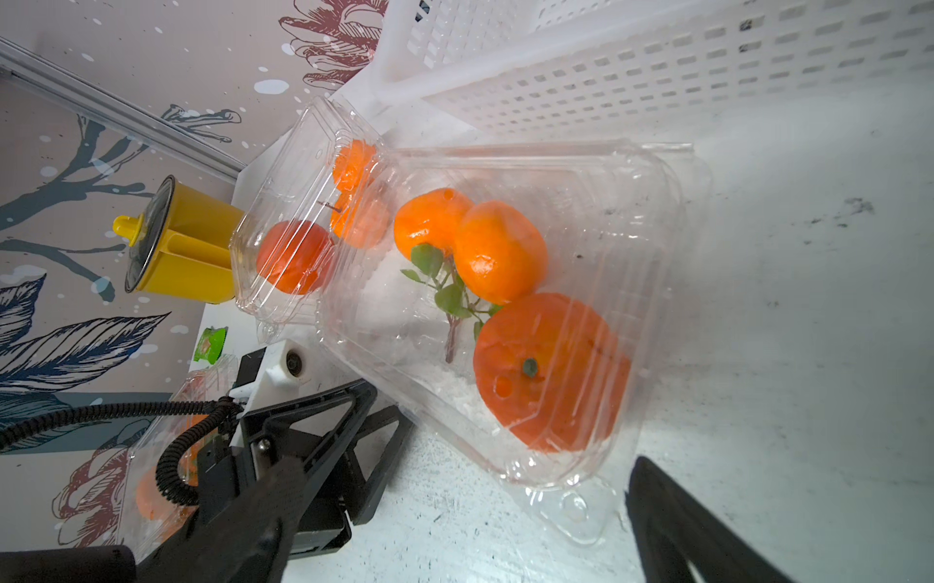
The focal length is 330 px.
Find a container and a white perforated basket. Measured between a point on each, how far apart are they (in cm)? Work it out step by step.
Container: at (180, 233), depth: about 43.2 cm
White perforated basket: at (511, 86), depth: about 19.0 cm
Offset in the image plane: about 40.5 cm
Depth offset = 43.2 - 19.0 = 24.2 cm
Distance = sqrt(offset in the image plane^2 + depth offset^2) = sqrt(40.5^2 + 24.2^2) = 47.2 cm
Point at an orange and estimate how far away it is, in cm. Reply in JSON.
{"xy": [501, 251], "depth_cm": 16.9}
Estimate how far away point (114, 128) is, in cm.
61.1
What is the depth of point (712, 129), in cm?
18.6
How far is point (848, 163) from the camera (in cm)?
14.9
